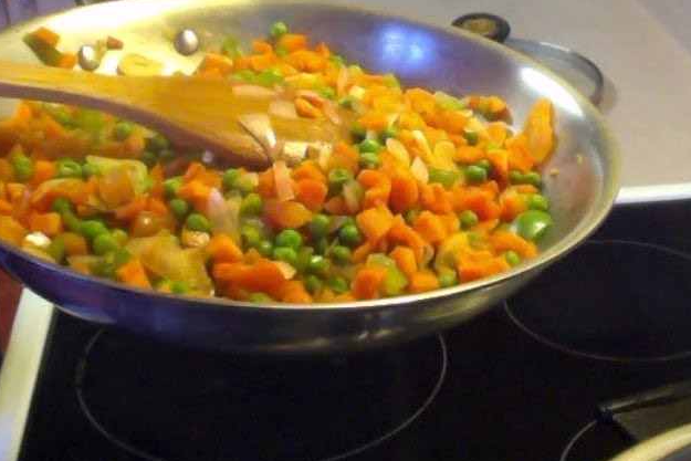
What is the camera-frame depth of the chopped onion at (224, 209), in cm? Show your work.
Edge pixels: (216, 187), (225, 235)
True span across the line of sight: about 3.4 cm
Span in the image = sqrt((225 - 216)^2 + (235 - 187)^2) = 49 px
Focal length: about 1090 px
Depth = focal length * true span / span in the image = 1090 * 3.4 / 49 = 75.6 cm
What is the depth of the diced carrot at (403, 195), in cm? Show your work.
Edge pixels: (398, 172), (398, 213)
True span across the line of sight: about 3.0 cm
Span in the image = 213 - 172 = 41 px
Depth = focal length * true span / span in the image = 1090 * 3.0 / 41 = 79.8 cm
